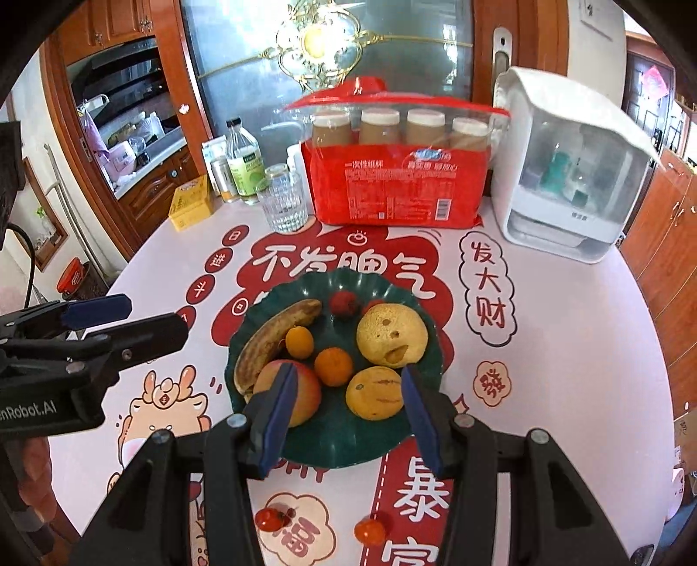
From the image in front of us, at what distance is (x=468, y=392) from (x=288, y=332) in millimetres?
209

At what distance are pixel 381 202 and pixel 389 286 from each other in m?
0.15

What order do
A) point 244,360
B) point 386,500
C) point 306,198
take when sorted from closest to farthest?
point 386,500
point 244,360
point 306,198

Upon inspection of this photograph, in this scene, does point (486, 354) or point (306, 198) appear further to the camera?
point (306, 198)

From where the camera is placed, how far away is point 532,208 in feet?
1.05

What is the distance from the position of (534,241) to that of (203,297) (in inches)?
22.16

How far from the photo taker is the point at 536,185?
0.30 metres

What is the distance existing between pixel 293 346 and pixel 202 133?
0.60 metres

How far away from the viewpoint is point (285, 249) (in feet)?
1.42

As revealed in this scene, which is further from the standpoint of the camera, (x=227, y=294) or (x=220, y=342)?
(x=227, y=294)

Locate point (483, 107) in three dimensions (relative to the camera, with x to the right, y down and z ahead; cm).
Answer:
(19.2, -25.7, 28.7)

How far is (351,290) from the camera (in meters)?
0.34

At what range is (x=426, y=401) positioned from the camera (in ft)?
0.25

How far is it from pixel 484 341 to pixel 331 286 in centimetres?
20.4

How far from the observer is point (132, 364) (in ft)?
0.25

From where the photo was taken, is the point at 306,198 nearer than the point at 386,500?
No

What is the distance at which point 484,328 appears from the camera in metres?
0.30

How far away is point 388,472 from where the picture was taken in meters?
0.21

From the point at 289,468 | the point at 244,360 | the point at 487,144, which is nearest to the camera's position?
the point at 289,468

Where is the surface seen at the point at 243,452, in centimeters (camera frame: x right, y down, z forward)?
(-3.0, 4.8, 6.0)

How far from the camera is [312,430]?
0.24m

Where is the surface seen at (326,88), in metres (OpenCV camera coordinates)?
(-0.044, -0.397, 0.435)

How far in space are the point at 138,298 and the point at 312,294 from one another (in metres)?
0.36
